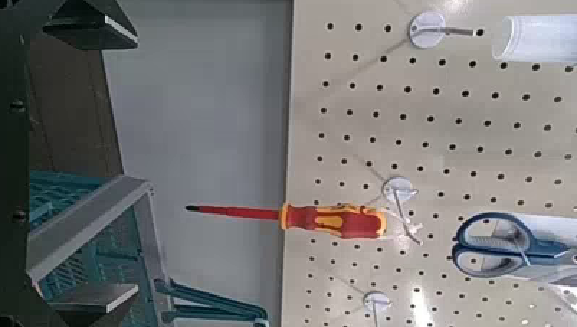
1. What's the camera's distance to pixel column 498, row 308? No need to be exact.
about 16 inches
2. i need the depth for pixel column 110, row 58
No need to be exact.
about 16 inches
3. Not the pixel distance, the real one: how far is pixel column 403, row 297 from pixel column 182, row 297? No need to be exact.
about 11 inches
